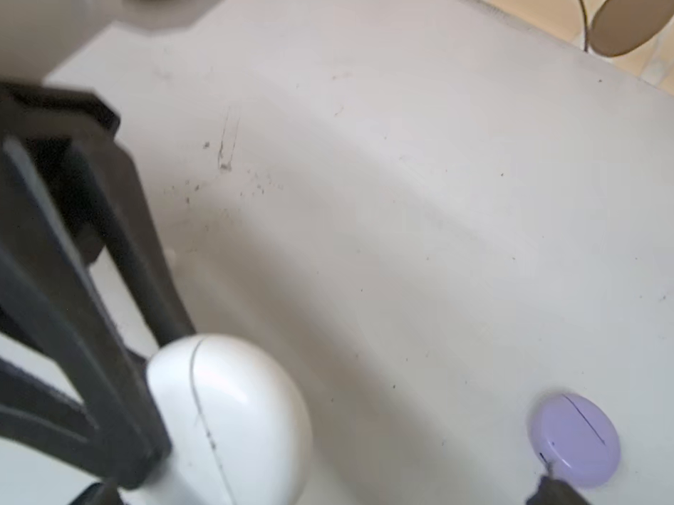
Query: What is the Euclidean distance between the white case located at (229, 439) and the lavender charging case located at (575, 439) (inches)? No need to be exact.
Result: The straight-line distance between the white case located at (229, 439) and the lavender charging case located at (575, 439) is 10 inches.
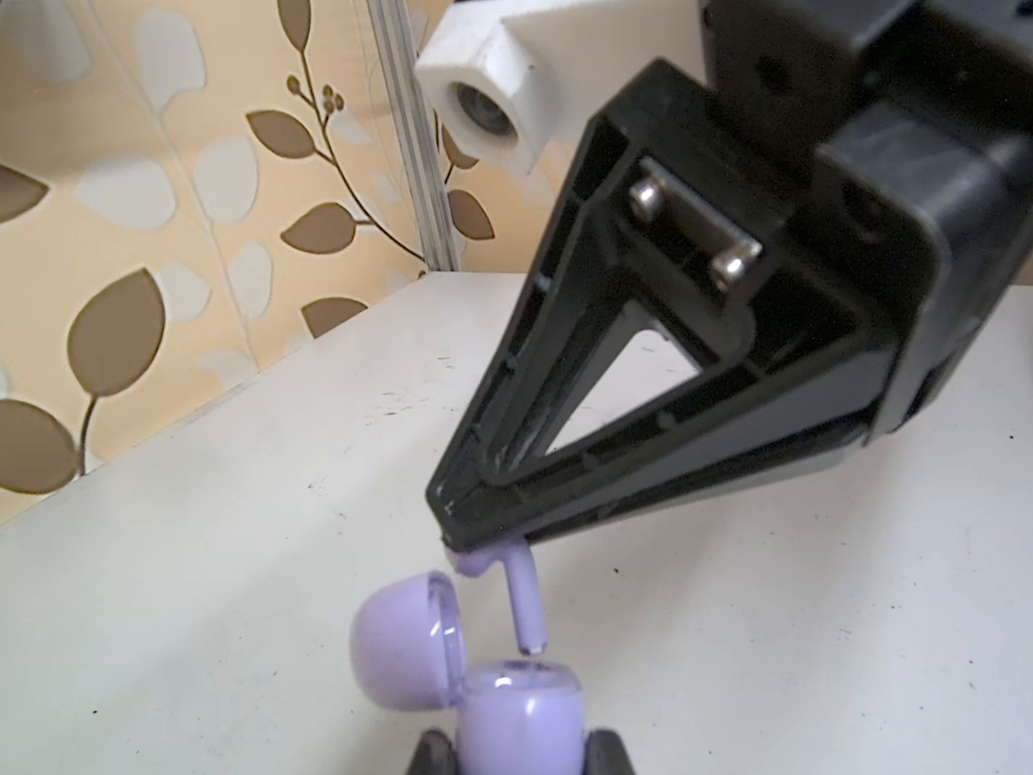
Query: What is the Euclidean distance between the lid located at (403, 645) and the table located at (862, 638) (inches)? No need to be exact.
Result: The straight-line distance between the lid located at (403, 645) and the table located at (862, 638) is 9 inches.
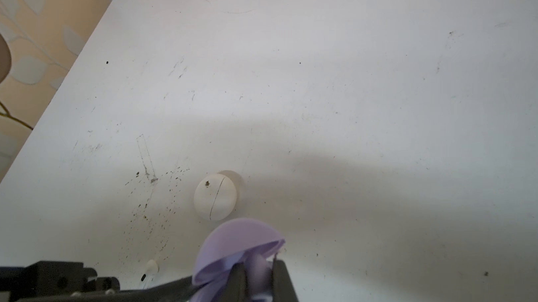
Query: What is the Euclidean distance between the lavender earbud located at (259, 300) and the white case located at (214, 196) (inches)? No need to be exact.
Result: The straight-line distance between the lavender earbud located at (259, 300) and the white case located at (214, 196) is 6 inches.
